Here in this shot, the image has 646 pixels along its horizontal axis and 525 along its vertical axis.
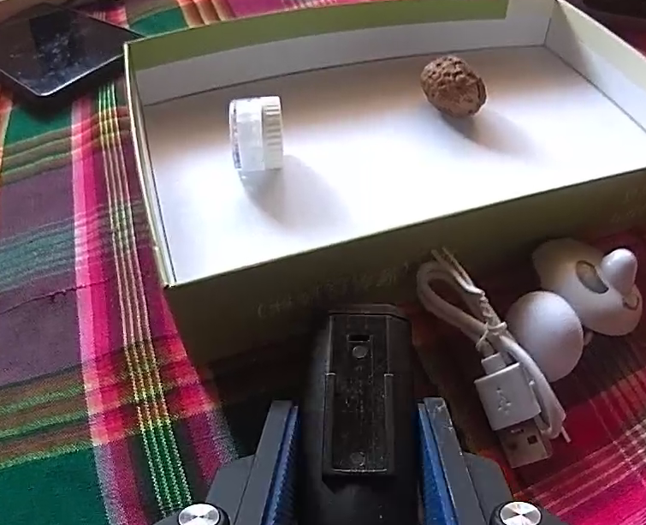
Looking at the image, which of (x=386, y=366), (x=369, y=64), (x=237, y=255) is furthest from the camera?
(x=369, y=64)

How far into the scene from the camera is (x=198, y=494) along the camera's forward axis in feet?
0.404

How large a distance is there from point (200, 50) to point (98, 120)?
0.058m

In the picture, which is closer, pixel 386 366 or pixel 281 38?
pixel 386 366

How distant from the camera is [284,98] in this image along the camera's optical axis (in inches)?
9.24

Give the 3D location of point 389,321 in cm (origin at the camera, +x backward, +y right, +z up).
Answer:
(-12.5, 1.6, -1.4)

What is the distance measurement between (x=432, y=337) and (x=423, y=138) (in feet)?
0.323

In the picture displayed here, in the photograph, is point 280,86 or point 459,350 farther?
point 280,86

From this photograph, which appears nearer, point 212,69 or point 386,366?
point 386,366

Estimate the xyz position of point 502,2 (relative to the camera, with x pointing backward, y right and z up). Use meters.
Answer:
(-0.255, 0.097, 0.145)

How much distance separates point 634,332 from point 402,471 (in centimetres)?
10.5

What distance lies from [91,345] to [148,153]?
90mm

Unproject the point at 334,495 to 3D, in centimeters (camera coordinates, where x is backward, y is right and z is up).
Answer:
(-10.0, 0.2, -4.7)

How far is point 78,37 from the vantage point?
0.277 m

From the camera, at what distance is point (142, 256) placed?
17.4 centimetres

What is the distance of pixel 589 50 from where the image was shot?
253 millimetres

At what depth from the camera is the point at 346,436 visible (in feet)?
0.347

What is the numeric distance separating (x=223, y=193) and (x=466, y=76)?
0.374ft

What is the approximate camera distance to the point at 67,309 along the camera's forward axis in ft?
0.525

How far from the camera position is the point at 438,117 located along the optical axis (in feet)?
0.749

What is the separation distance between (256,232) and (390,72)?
125 mm

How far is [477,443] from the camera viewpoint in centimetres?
13.2

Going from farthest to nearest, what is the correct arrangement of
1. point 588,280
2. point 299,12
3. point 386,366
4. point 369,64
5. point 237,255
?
point 369,64 > point 299,12 > point 237,255 > point 588,280 > point 386,366
